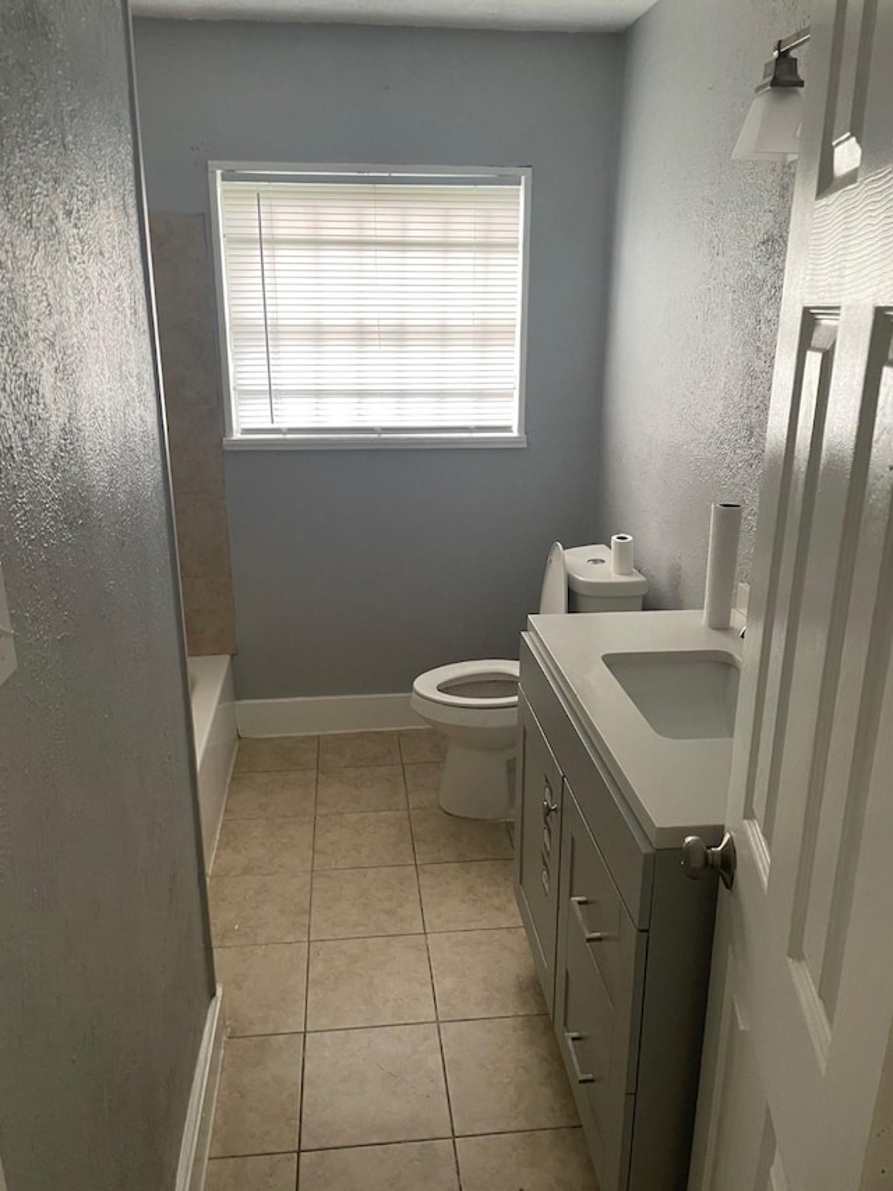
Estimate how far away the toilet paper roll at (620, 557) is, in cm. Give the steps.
Edge pixels: (621, 533), (622, 575)
Real span ~ 12.8 cm
Apparent span = sqrt((622 - 621)**2 + (575 - 533)**2) = 42 px
Focal length ~ 890 px
Depth = focal length * real span / apparent span = 890 * 12.8 / 42 = 271.2 cm
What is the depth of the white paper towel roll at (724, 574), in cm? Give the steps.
Edge pixels: (727, 502), (717, 630)
Real span ~ 29.7 cm
Apparent span = sqrt((727 - 717)**2 + (630 - 502)**2) = 128 px
Depth = focal length * real span / apparent span = 890 * 29.7 / 128 = 206.5 cm
